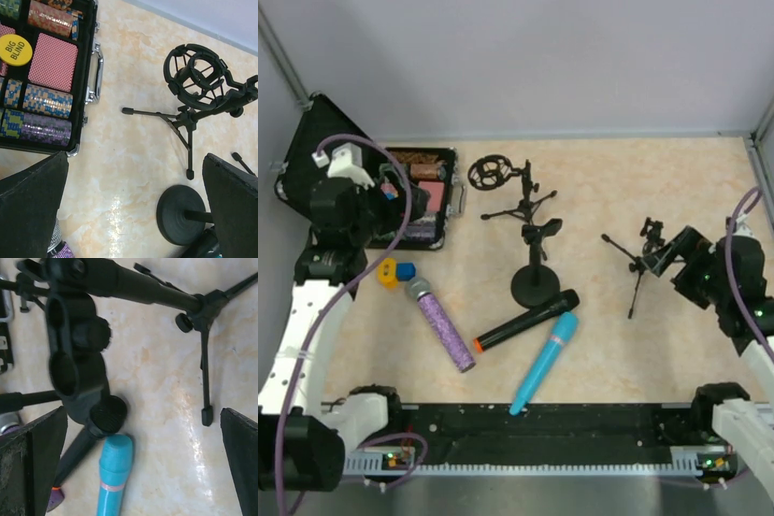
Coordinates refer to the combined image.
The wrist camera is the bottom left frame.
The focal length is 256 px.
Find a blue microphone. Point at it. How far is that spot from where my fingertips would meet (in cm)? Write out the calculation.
Where the fingertips would meet: at (143, 411), depth ≈ 14.9 cm
Blue microphone: at (115, 474), depth ≈ 33.6 cm
Ahead = object depth - fingertip depth = 33.6 - 14.9 = 18.7 cm
Right of the fingertips ≈ -4.2 cm
Down from the fingertips ≈ 11.0 cm
Straight-line distance = √(ahead² + right² + down²) = √(18.7² + (-4.2)² + 11.0²) = 22.1 cm
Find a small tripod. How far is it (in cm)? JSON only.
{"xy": [77, 351], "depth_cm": 12.4}
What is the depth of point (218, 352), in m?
0.277
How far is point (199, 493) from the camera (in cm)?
30.6
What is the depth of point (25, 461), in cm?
9.6
